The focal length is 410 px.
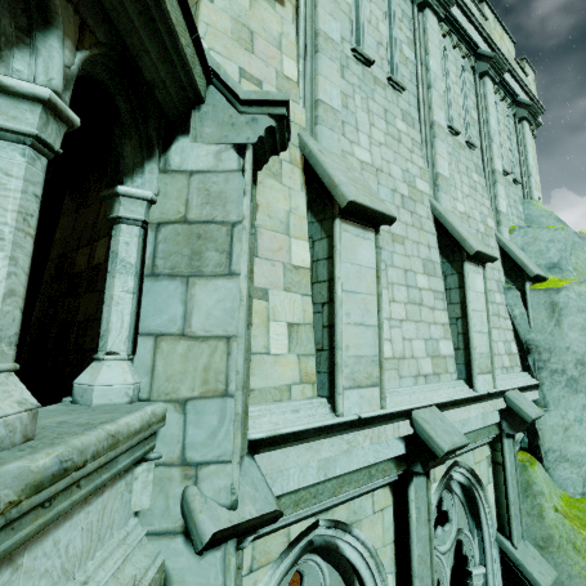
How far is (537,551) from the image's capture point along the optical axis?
7.59 m

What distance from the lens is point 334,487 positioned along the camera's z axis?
4413 millimetres

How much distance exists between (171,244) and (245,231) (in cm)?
57

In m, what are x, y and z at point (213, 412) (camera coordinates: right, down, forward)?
(-0.56, 0.83, 3.04)

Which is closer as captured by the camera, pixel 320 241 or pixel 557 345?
pixel 320 241

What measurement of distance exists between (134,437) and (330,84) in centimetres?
502

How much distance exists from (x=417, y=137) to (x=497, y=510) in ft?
22.6

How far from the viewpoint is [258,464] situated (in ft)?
11.9

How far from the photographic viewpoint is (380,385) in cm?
494

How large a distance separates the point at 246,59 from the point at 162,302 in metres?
3.27

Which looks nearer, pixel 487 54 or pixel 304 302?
pixel 304 302

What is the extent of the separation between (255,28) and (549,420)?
360 inches

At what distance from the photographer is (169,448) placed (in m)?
3.00

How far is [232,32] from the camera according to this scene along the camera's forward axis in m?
4.57

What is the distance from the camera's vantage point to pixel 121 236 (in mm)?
3054

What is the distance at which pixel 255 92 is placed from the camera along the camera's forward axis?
3.22 m

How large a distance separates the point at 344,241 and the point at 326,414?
6.11 feet

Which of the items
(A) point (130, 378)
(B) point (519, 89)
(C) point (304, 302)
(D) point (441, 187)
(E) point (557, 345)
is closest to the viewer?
(A) point (130, 378)

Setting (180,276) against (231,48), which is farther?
(231,48)

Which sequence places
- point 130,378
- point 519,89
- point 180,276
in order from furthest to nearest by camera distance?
point 519,89 → point 180,276 → point 130,378

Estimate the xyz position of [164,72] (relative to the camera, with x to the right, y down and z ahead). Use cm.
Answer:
(-90, -155, 275)

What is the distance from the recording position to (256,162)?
11.9 ft

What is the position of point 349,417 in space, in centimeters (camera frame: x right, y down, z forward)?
(59, 127, 443)
